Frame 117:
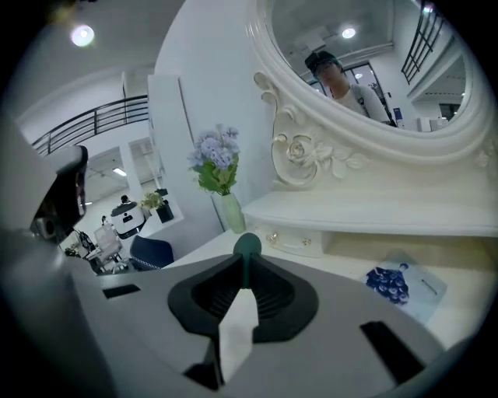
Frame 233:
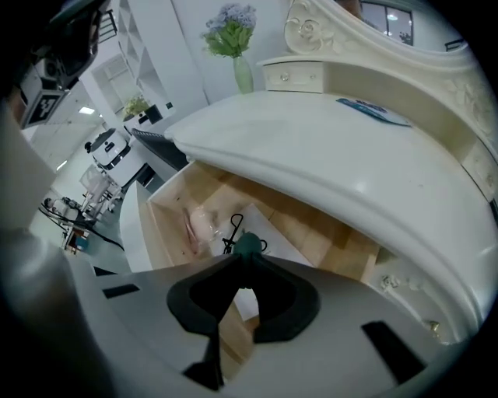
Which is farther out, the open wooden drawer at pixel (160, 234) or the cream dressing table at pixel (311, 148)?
open wooden drawer
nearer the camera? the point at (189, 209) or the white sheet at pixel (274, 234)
white sheet at pixel (274, 234)
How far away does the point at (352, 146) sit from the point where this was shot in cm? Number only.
7.4
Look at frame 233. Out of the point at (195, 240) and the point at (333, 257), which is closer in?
point at (333, 257)
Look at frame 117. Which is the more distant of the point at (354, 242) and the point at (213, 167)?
point at (213, 167)
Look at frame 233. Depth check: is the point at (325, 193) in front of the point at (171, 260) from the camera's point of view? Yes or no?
Yes
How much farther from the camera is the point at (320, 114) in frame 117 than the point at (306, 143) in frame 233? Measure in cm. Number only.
8.5
